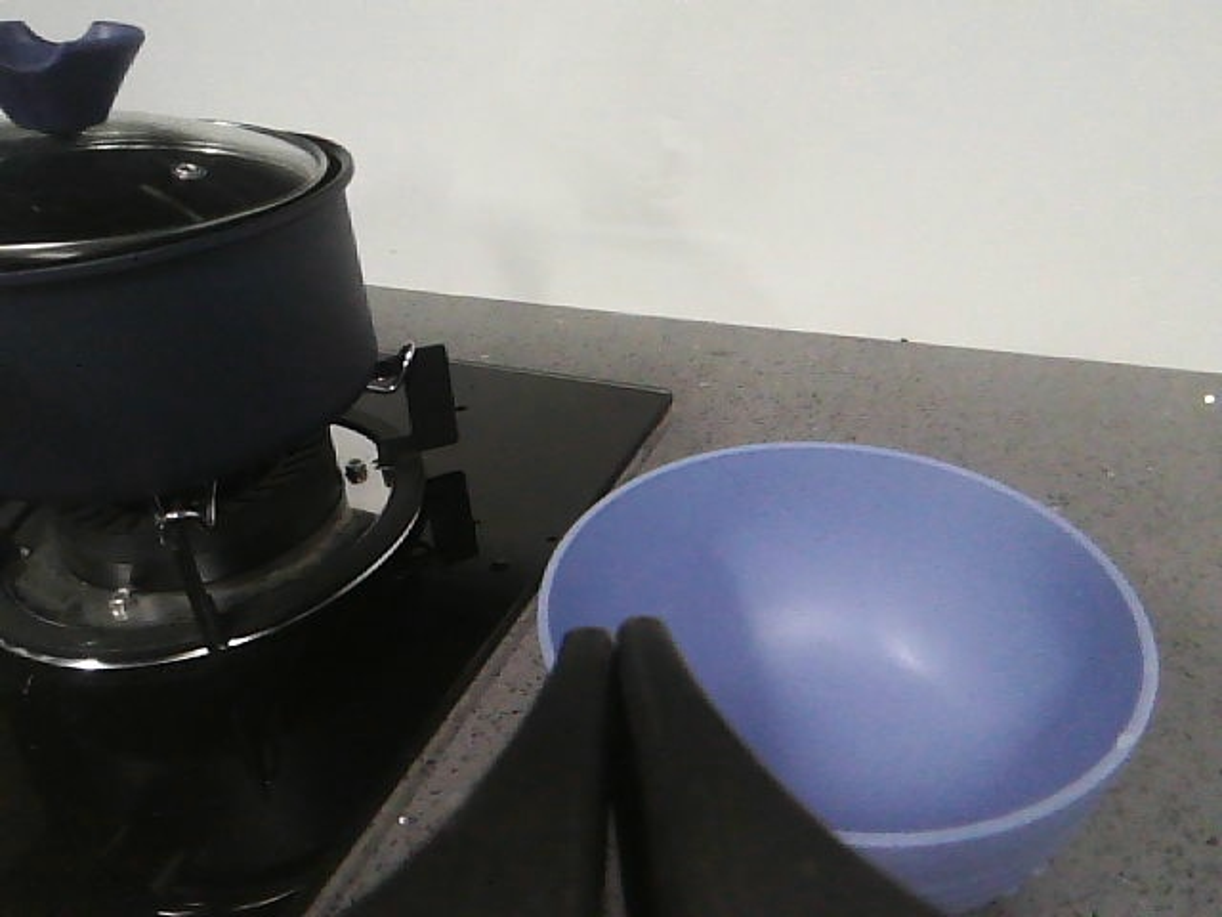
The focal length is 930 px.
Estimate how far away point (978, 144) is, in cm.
46.9
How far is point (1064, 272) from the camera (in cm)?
48.3
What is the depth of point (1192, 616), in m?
0.328
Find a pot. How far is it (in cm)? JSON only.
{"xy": [188, 325], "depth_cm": 28.3}
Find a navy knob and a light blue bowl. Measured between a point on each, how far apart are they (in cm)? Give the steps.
Navy knob: at (58, 85), depth ≈ 30.2 cm
Light blue bowl: at (913, 640), depth ≈ 29.6 cm
Offset across the image ≈ 32.5 cm
Depth offset = 30.2 - 29.6 = 0.6 cm
Distance = sqrt(offset across the image^2 + depth offset^2) = sqrt(32.5^2 + 0.6^2) = 32.5 cm
